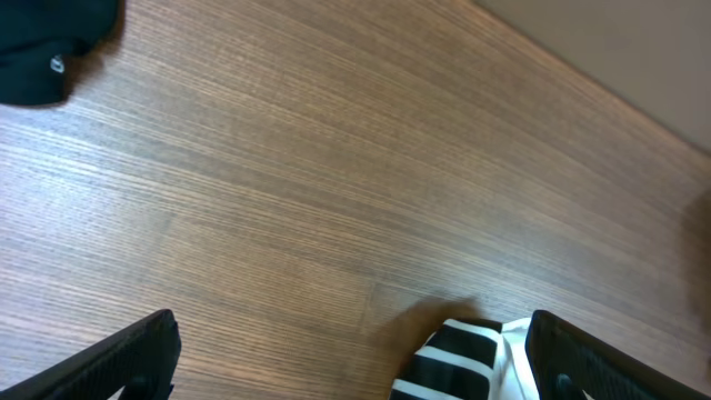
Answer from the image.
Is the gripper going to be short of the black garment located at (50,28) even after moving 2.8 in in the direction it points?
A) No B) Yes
B
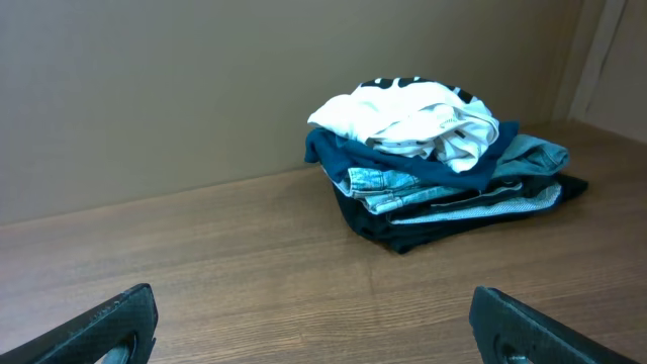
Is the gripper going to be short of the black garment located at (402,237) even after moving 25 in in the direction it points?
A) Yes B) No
B
